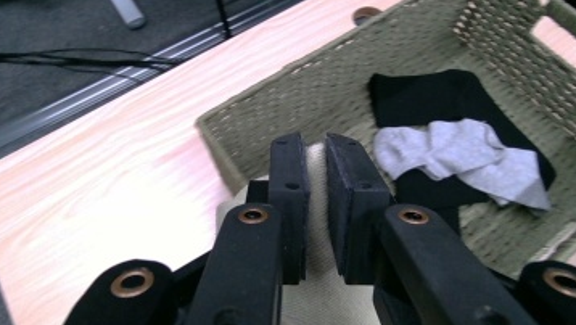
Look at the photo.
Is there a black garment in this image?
yes
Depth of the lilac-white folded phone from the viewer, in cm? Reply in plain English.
I can't spot any lilac-white folded phone.
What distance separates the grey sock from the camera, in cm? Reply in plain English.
The distance from the camera to the grey sock is 38 cm.
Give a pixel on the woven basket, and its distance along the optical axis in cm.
269,100, 34 cm
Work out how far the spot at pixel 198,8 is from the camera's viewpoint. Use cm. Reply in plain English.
Measured from the camera, the spot at pixel 198,8 is 140 cm away.
